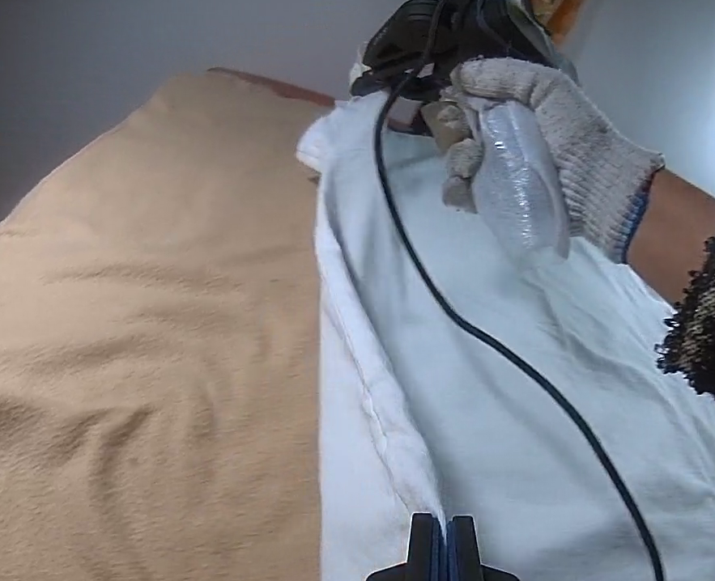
additional distance point (304, 279) beyond point (478, 154) ... 7.3cm.
measured depth of point (173, 192) ... 31.4cm.
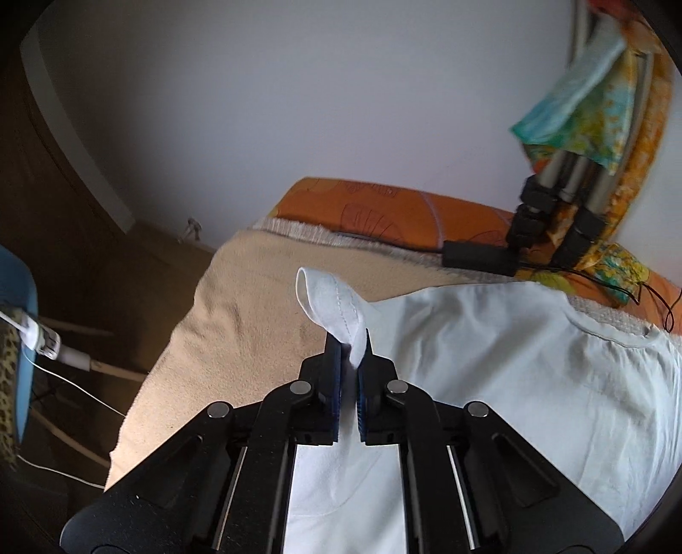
measured depth of point (233, 278) ... 23.4cm.
